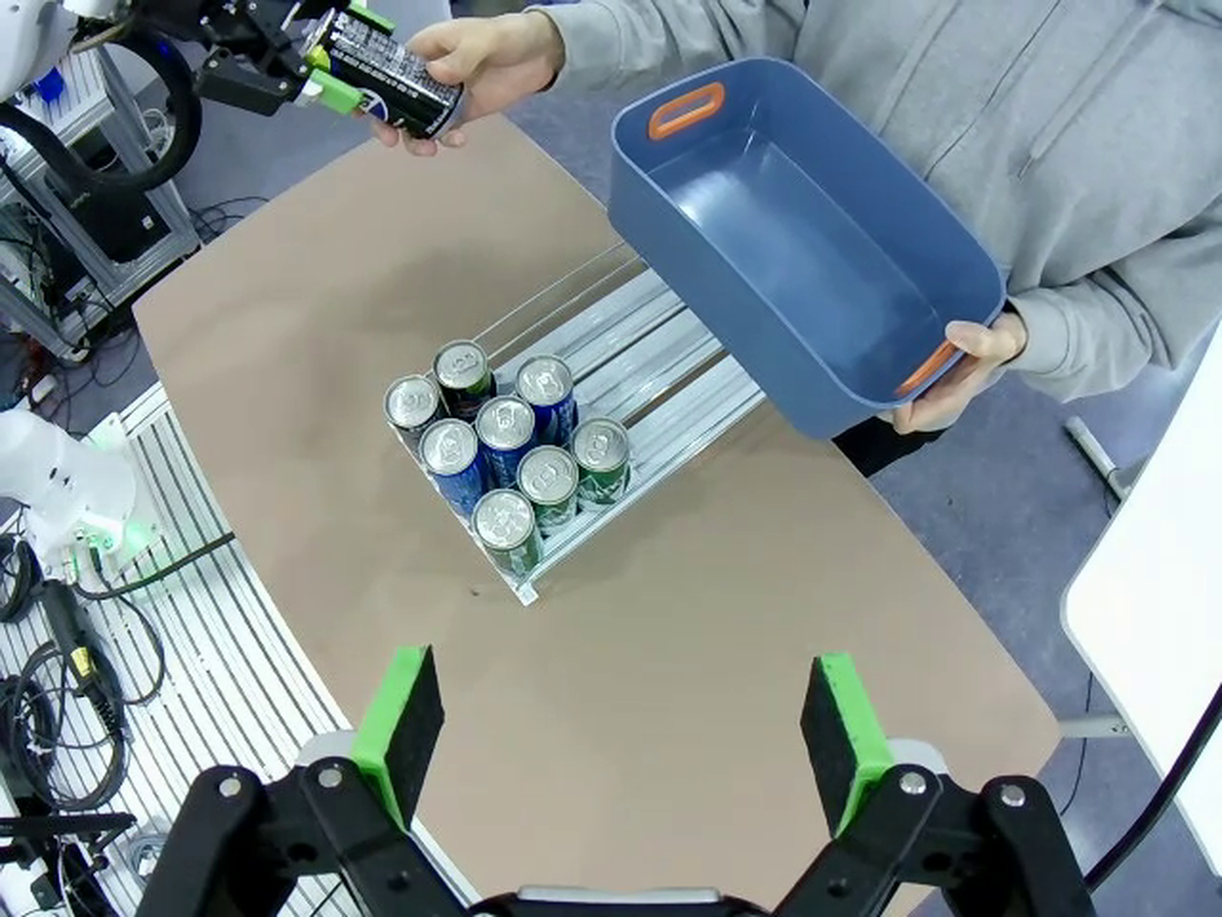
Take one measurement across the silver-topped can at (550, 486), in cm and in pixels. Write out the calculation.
Physical span ≈ 4.5 cm
Edge pixels: (530, 497), (578, 473)
Apparent span = √((578 - 530)² + (497 - 473)²) = 54 px
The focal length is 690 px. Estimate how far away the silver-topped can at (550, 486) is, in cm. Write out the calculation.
Depth = focal length × physical span / apparent span = 690 × 4.5 / 54 = 57.5 cm
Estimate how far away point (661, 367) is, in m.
0.762
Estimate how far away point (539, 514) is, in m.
0.600
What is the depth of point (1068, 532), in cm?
168.1
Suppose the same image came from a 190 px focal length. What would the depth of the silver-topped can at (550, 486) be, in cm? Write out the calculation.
Depth = focal length × physical span / apparent span = 190 × 4.5 / 54 = 15.8 cm
